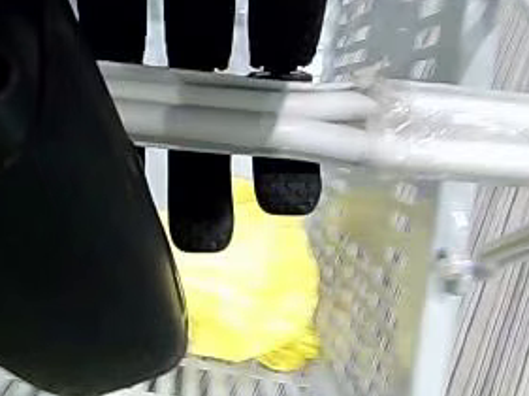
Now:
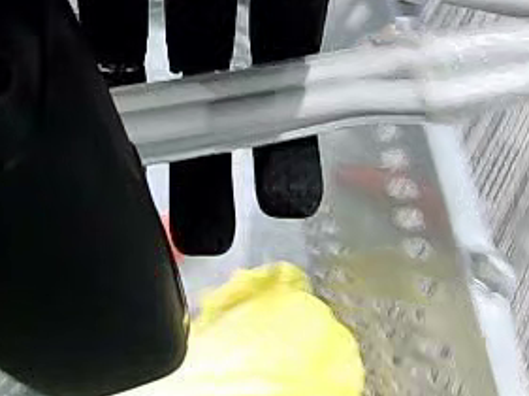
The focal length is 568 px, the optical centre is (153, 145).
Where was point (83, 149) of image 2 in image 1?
on the gripper
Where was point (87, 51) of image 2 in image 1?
on the gripper
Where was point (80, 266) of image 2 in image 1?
on the gripper
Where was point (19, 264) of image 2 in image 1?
on the gripper
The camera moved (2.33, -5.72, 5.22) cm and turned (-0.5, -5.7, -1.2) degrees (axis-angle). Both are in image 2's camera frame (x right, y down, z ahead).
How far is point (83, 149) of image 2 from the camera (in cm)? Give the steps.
Match in image 1: it moves with the camera, so can't triangulate
Depth ≈ 6.7 cm
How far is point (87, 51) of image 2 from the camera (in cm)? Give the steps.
Match in image 1: it moves with the camera, so can't triangulate
Depth ≈ 6.8 cm
